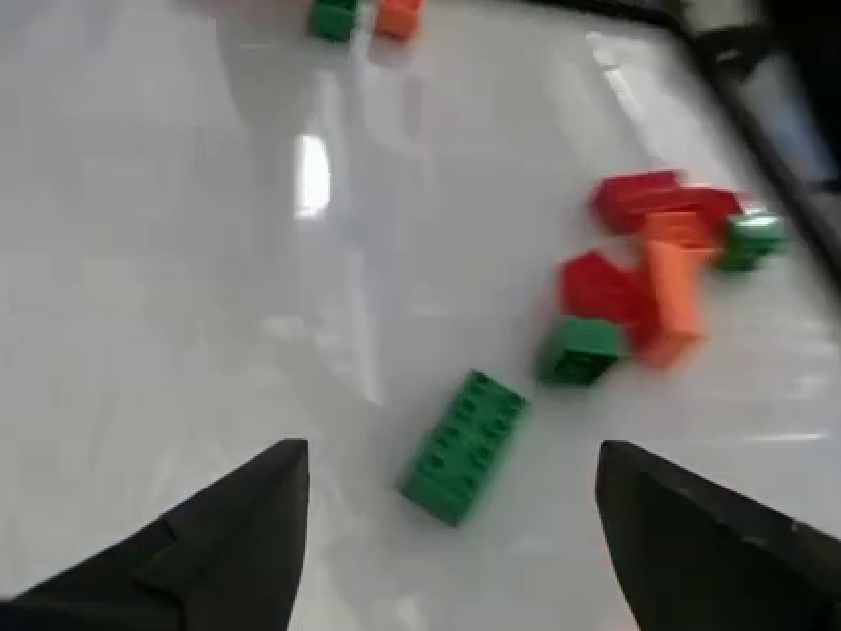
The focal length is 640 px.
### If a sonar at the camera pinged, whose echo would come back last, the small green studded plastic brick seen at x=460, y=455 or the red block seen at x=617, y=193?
The red block.

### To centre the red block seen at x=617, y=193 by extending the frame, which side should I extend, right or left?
Right.

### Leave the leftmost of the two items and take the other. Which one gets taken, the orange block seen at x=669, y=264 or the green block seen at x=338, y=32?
The orange block.

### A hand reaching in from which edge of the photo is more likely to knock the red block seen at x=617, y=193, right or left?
Right.

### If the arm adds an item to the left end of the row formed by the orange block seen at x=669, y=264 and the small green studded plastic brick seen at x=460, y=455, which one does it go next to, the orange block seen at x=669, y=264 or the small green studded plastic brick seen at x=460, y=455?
The small green studded plastic brick.

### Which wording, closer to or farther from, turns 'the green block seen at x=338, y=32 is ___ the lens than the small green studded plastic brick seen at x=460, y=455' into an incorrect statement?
Closer to.

